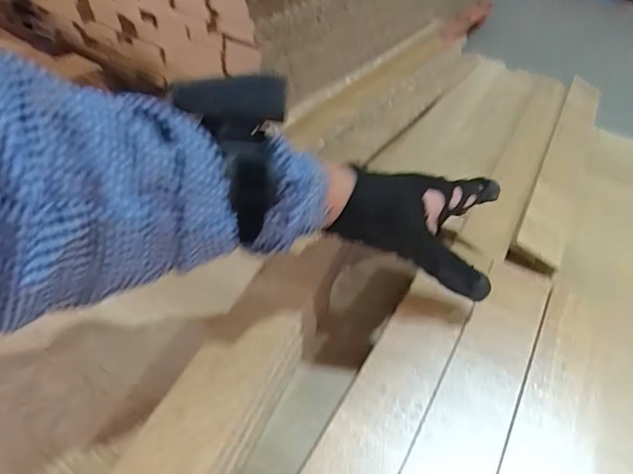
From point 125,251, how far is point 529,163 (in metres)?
0.495

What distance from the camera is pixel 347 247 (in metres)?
0.434

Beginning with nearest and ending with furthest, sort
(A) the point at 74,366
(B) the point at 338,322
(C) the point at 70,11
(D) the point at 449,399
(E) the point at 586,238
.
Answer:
(D) the point at 449,399
(A) the point at 74,366
(B) the point at 338,322
(E) the point at 586,238
(C) the point at 70,11

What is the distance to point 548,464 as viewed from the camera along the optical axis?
0.302 metres

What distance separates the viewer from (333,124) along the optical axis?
0.590 metres

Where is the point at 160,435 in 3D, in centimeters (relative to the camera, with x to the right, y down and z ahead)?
(-9.3, 11.8, 29.1)

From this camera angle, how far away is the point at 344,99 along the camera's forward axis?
62.2 centimetres

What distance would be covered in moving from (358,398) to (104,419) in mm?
180

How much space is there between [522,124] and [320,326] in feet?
1.406

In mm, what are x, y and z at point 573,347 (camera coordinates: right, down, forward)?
(191, 82, 361)

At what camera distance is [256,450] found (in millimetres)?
331

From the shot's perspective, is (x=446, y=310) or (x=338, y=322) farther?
(x=338, y=322)

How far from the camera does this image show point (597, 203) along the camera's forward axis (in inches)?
22.37

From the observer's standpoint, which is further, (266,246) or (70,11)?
(70,11)

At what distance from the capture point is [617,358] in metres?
0.375

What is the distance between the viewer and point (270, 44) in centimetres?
53.8

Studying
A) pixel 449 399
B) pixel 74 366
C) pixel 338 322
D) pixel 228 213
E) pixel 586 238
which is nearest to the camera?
pixel 228 213

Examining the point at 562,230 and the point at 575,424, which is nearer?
the point at 575,424

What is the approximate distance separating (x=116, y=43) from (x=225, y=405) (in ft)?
1.608

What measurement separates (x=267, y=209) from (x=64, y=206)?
0.382 ft

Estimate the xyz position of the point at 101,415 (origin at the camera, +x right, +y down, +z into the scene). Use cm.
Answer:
(-15.3, 12.7, 34.5)

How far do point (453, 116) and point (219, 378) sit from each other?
50.1 cm

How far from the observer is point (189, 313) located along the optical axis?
414 mm
